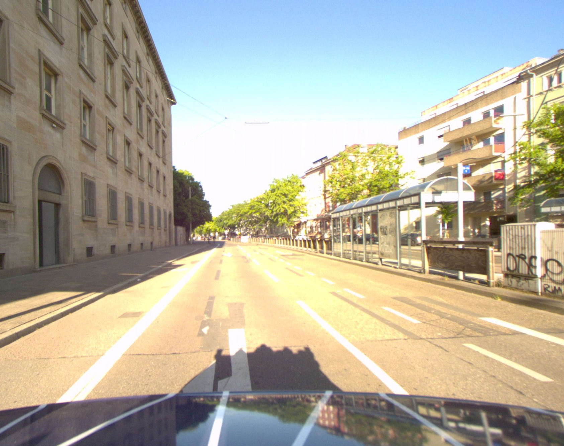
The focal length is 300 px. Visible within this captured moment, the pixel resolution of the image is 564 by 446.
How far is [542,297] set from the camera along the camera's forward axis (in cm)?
699

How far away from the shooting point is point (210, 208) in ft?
224

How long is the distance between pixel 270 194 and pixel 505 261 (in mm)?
58733

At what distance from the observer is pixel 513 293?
760 centimetres

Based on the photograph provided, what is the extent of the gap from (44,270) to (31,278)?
1.13m

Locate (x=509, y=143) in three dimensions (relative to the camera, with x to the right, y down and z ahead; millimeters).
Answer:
(21447, -7568, 34893)

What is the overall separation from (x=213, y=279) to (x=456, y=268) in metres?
7.52

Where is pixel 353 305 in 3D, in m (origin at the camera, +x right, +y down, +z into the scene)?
(1.50, 1.87, 7.18)

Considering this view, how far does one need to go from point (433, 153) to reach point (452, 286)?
124 ft

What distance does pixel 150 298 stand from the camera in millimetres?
7838

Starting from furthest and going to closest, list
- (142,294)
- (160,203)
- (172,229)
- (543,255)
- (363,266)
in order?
(172,229) > (160,203) > (363,266) > (142,294) > (543,255)

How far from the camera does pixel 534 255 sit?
23.4ft

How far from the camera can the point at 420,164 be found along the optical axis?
44727mm

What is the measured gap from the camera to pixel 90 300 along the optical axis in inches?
276

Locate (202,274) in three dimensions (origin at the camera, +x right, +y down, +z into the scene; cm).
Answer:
(-350, 221, 1261)

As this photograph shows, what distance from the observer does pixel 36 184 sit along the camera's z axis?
1030cm

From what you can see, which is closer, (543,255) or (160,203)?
(543,255)

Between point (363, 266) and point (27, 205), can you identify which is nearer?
point (27, 205)

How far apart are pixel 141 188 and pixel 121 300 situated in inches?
764

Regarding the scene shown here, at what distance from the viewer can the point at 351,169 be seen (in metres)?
42.3

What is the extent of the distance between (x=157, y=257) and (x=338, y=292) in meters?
15.9

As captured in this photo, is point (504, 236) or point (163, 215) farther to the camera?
point (163, 215)

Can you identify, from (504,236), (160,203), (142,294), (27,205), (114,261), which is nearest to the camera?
(504,236)
